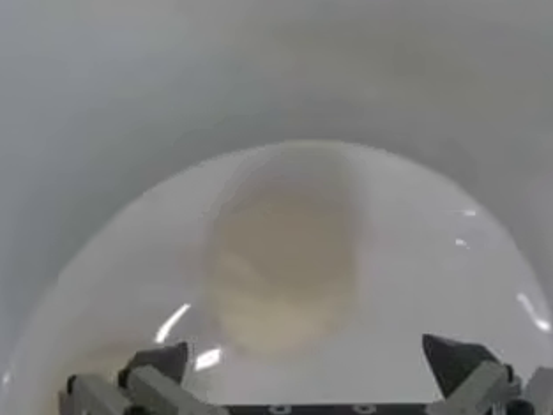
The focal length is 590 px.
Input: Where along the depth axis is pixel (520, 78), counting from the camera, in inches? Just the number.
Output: 14.4
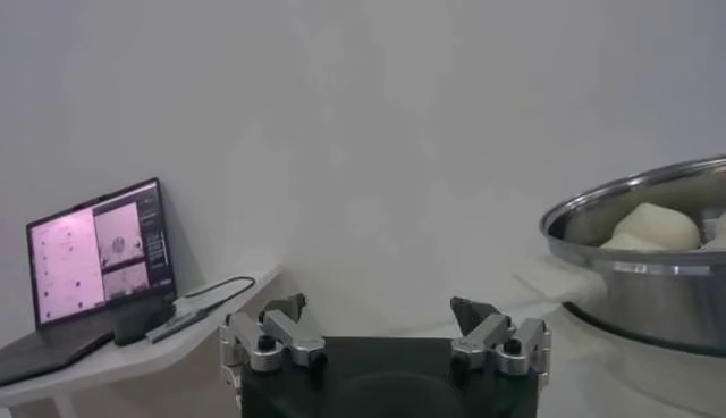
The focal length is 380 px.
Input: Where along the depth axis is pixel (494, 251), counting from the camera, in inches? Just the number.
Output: 27.2
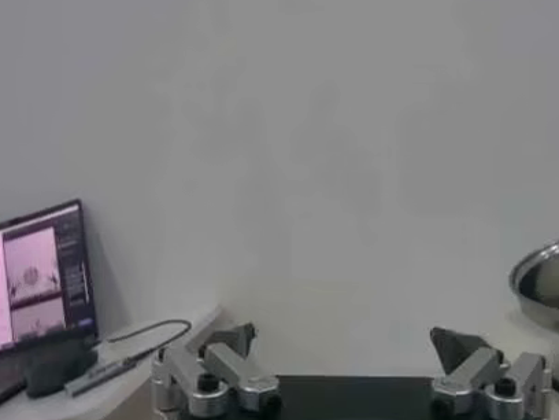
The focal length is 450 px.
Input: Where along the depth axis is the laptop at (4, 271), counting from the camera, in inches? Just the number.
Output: 35.5
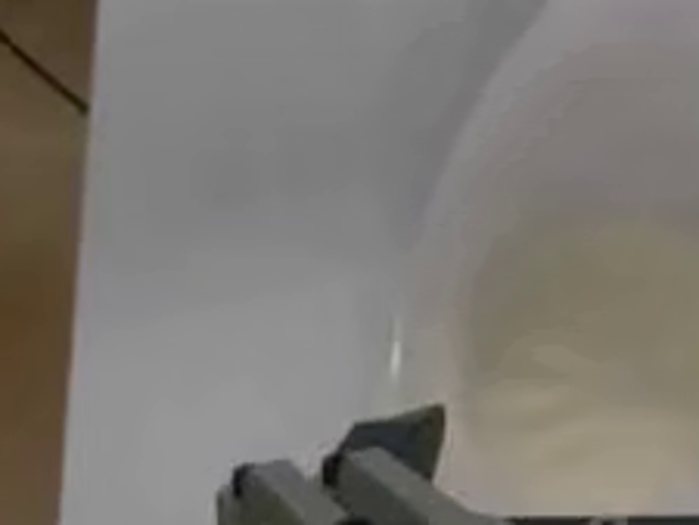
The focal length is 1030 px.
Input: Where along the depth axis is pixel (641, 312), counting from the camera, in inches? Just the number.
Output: 11.1
